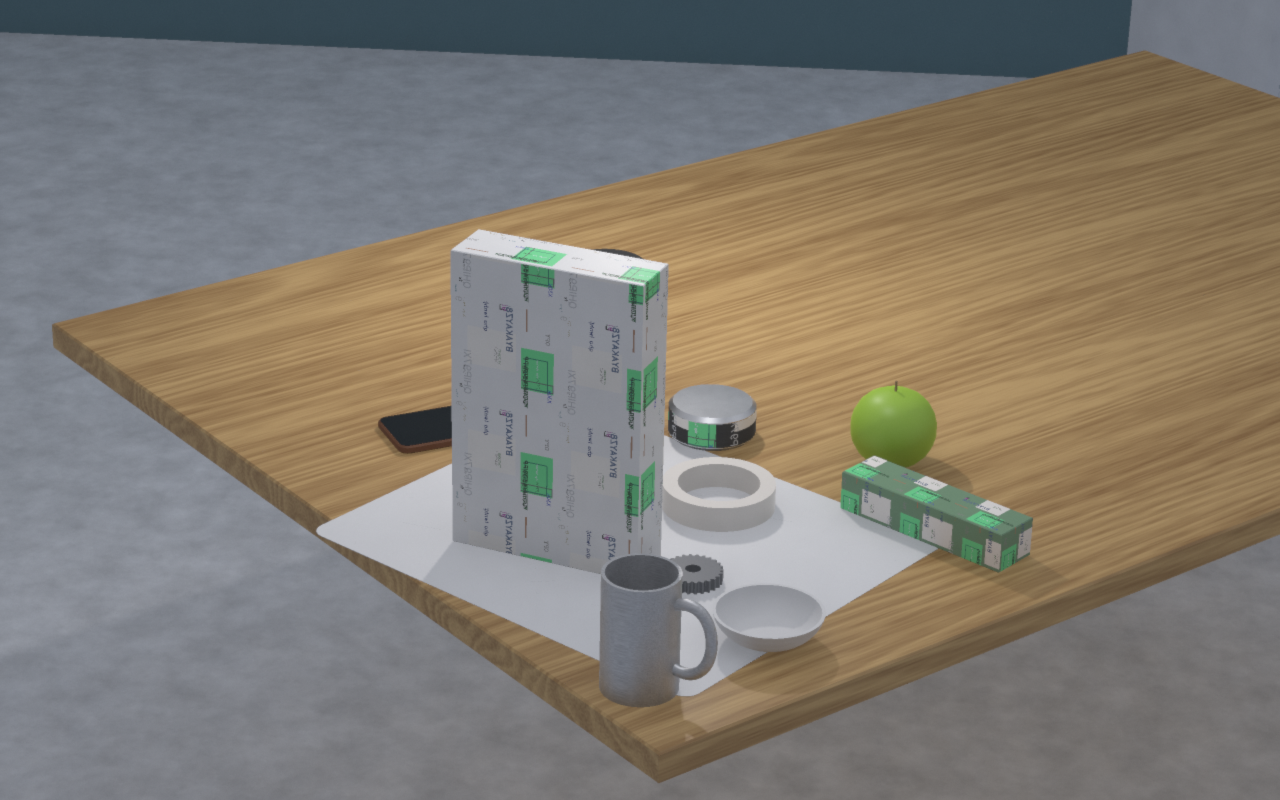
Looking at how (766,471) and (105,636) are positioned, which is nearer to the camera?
(766,471)

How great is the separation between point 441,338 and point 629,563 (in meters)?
0.704

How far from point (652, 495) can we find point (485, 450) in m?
0.152

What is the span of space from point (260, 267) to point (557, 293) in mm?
2397

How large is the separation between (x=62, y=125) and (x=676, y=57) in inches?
48.58

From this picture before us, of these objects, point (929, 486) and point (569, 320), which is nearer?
point (569, 320)

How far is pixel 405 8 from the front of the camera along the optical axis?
18.925 ft

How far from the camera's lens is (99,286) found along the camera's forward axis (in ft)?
15.300

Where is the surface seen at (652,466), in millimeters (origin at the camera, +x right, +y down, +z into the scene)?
(11, 58, 2487)

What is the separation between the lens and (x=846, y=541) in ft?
8.476

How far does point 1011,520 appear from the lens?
2544 millimetres

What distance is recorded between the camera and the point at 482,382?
248.9 centimetres

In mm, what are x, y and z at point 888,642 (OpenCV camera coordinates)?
(209, 204, 2420)

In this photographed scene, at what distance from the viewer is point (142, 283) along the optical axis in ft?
15.350

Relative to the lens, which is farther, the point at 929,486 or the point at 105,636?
the point at 105,636

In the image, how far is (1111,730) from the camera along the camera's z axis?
11.413ft

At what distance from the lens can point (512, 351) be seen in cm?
246.4

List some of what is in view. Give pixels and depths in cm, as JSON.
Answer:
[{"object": "gear", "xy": [699, 573], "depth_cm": 249.9}, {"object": "bowl", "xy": [768, 616], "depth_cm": 244.4}]
